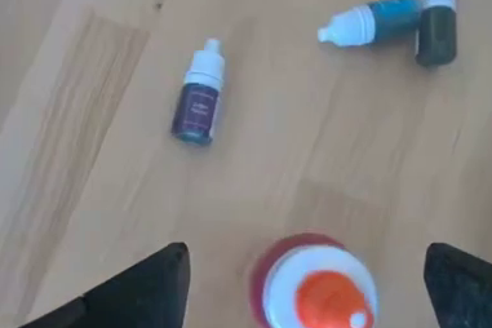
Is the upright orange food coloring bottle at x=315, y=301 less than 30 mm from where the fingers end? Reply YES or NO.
YES.
